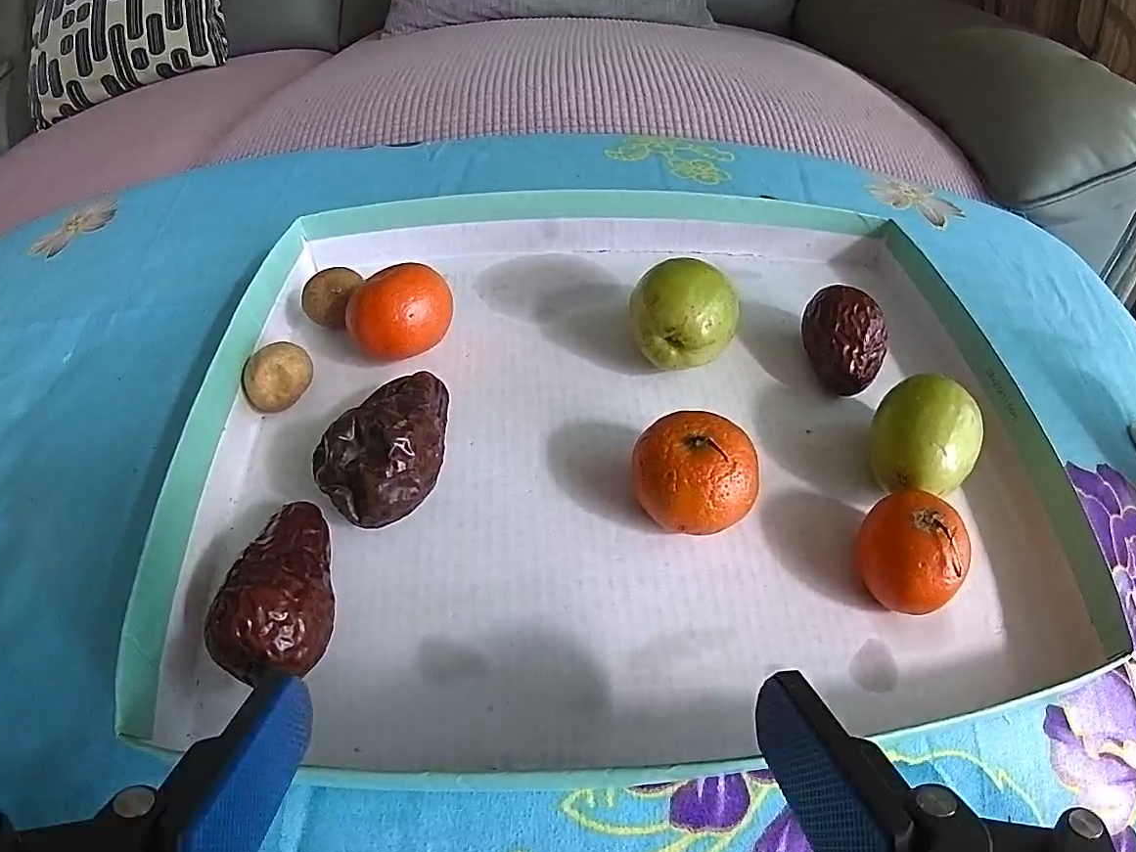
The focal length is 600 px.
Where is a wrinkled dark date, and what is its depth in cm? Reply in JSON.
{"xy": [383, 452], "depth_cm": 15.4}
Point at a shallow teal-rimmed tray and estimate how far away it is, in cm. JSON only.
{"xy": [540, 271], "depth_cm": 24.5}
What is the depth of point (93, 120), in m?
0.519
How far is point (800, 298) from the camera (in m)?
0.236
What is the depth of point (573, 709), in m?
0.146
